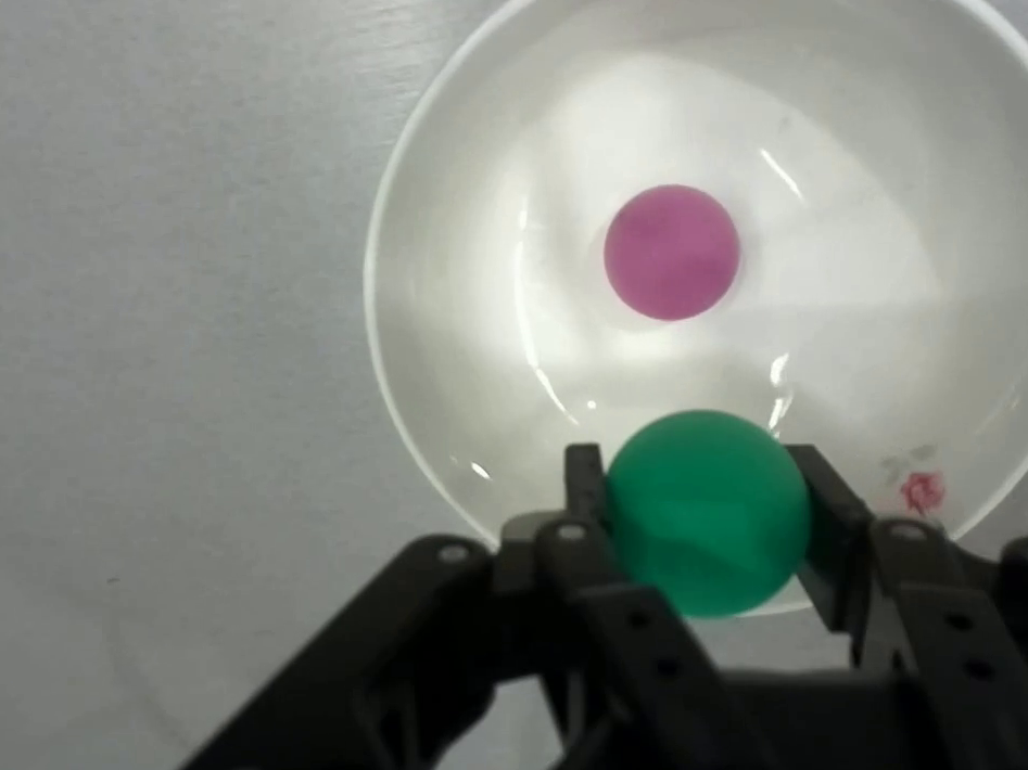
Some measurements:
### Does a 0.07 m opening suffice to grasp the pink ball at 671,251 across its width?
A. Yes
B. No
A

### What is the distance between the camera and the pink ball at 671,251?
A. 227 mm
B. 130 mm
A

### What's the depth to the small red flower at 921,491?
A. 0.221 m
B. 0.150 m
A

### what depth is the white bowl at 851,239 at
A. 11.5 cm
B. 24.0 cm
B

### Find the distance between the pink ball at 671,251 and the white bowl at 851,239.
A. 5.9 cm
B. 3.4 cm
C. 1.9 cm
A

